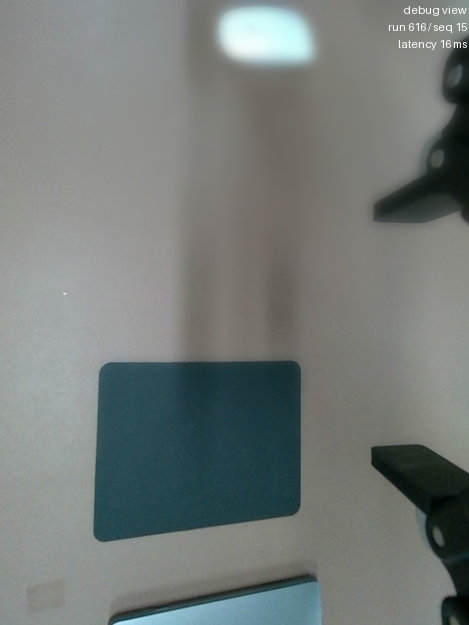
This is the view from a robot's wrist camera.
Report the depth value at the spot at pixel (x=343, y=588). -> Relative to the camera, the spot at pixel (x=343, y=588) sits at a depth of 411mm.
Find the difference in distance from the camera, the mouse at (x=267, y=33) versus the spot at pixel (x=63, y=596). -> The depth of the mouse at (x=267, y=33) exceeds that of the spot at pixel (x=63, y=596) by 78mm.
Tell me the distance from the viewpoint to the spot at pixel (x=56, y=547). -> The camera sees the spot at pixel (x=56, y=547) at a depth of 334mm.
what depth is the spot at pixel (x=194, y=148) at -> The spot at pixel (x=194, y=148) has a depth from the camera of 399mm.
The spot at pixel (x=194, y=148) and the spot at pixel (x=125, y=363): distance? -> The direct distance between the spot at pixel (x=194, y=148) and the spot at pixel (x=125, y=363) works out to 234mm.
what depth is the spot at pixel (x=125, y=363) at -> The camera's distance to the spot at pixel (x=125, y=363) comes out to 363mm.
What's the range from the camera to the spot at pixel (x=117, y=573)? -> The camera is separated from the spot at pixel (x=117, y=573) by 347mm.
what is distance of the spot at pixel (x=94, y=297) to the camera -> Measured from the camera, the spot at pixel (x=94, y=297) is 360mm away.
